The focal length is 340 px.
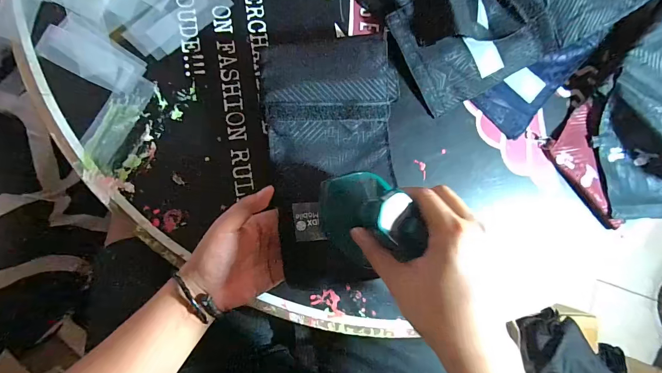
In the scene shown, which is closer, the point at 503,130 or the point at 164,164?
the point at 164,164

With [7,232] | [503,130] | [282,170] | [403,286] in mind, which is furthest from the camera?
[7,232]

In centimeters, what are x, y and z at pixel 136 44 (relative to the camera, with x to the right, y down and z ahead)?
(-23.0, -16.8, 39.9)

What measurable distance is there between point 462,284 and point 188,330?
0.835ft

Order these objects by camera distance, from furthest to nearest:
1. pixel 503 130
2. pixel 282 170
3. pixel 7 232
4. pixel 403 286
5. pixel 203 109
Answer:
pixel 7 232 → pixel 503 130 → pixel 203 109 → pixel 282 170 → pixel 403 286

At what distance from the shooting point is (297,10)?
0.432m

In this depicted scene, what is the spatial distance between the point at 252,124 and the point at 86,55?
8.04 inches

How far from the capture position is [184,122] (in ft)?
1.314

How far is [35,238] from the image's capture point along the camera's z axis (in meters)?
0.674

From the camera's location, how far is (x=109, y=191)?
0.380 meters

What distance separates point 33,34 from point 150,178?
210 mm

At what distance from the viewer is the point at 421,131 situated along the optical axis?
0.435 metres

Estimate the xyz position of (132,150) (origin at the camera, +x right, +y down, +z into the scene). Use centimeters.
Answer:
(-22.8, -4.1, 38.6)

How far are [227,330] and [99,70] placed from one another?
1.141 ft

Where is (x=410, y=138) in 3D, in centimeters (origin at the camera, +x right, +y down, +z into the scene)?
(10.2, -6.1, 43.3)

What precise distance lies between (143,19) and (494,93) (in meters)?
0.454

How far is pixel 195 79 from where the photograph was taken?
1.329 ft

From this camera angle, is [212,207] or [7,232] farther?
[7,232]

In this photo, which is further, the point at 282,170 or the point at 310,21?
the point at 310,21

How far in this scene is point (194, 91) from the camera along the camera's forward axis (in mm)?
404

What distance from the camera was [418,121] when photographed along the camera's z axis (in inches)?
17.14

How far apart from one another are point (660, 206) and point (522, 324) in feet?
1.394

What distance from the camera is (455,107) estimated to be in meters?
0.443
